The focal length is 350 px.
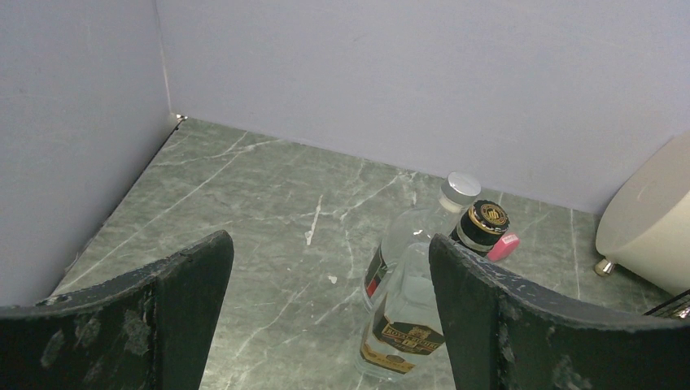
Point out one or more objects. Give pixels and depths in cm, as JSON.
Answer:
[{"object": "black-and-gold cap", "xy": [482, 225], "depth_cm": 23.2}]

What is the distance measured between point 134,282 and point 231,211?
464mm

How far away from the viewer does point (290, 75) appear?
59.1 cm

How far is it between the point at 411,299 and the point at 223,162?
43.1 cm

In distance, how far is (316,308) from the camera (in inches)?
18.11

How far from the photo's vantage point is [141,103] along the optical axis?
1.832 ft

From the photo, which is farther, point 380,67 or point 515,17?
point 380,67

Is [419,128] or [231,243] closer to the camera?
[231,243]

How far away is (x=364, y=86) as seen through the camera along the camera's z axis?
1.932ft

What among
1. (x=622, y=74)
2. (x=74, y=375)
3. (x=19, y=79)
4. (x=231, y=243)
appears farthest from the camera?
(x=622, y=74)

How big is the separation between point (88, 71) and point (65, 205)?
0.17 m

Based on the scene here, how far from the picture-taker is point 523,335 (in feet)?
0.24

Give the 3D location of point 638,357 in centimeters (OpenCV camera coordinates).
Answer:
(4.2, 2.3, 5.0)

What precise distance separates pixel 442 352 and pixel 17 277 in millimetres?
506

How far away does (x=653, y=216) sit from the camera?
1.619 feet

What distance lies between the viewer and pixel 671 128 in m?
0.57

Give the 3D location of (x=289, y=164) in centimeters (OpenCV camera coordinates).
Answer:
(-9.8, -5.9, 62.8)

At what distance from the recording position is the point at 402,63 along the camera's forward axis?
55.5cm
